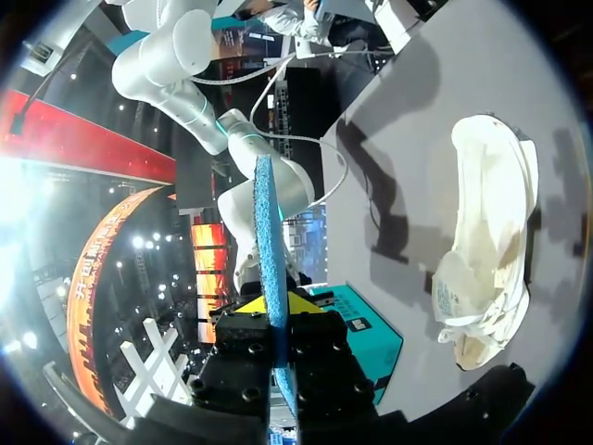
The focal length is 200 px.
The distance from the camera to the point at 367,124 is 447 millimeters.
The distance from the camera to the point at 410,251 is 334 millimeters.
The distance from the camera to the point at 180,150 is 2024 millimeters.
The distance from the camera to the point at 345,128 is 589 millimeters.
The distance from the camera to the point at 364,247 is 546 millimeters.
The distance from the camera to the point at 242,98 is 2168 millimeters.
